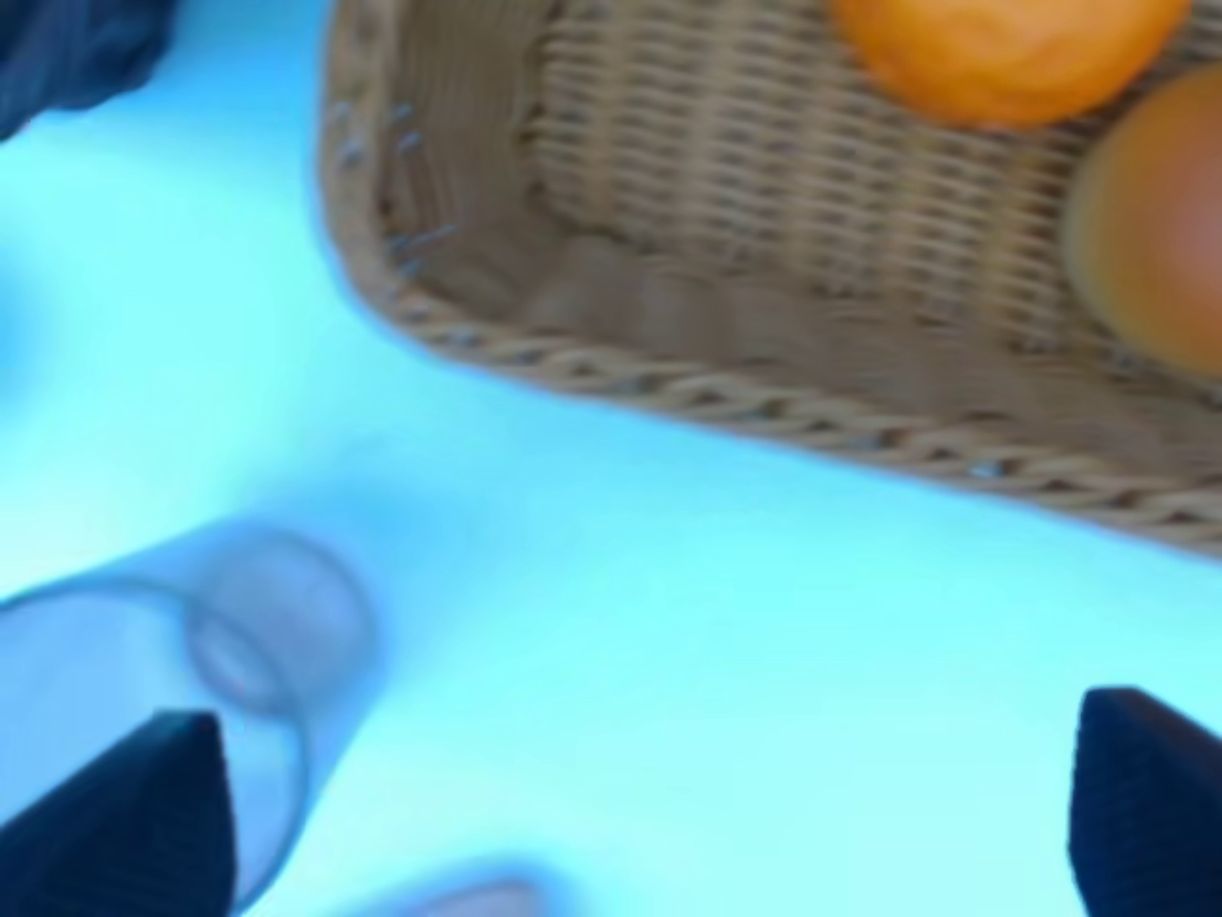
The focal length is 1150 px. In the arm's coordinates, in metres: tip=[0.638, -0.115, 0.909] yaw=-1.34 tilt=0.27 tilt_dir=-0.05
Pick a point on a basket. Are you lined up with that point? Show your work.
Basket: at (766, 211)
Where the gripper would land: (572, 489)
Gap right in the image ≈ 0.047 m
Gap up in the image ≈ 0.070 m
Image right, in the arm's axes = (cos(yaw), sin(yaw)) = (cos(-1.34), sin(-1.34)) = (0.229, -0.973)
Image up, in the arm's axes = (-sin(yaw), cos(yaw)) = (0.973, 0.229)
Move = gap right × image right + gap up × image up = 0.047 × (0.229, -0.973) + 0.070 × (0.973, 0.229) = (0.079, -0.030) m
Target = tip + move = (0.638, -0.115) + (0.079, -0.030) = (0.717, -0.145) m
Distance to move = √(0.079² + (-0.030)²) = 0.085 m
Lined up (within 0.02 m)? 0.085 ≥ 0.02, so no
